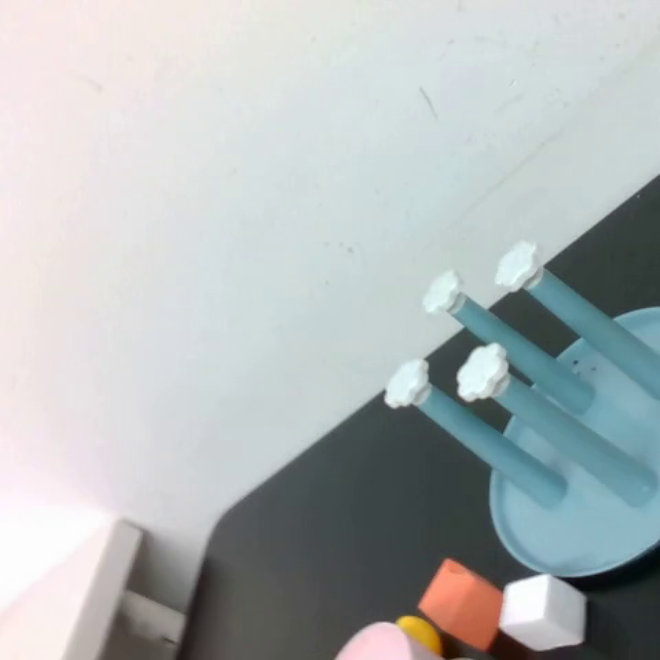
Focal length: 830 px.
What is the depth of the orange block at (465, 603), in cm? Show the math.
Actual size ≈ 3.3 cm
Edge pixels: (448, 633), (481, 578)
Apparent size = √((481 - 448)² + (633 - 578)²) = 64 px
Depth = focal length × actual size / apparent size = 830 × 3.3 / 64 = 42.8 cm
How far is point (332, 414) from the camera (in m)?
0.739
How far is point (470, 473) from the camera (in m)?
0.549
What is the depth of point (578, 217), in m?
0.606
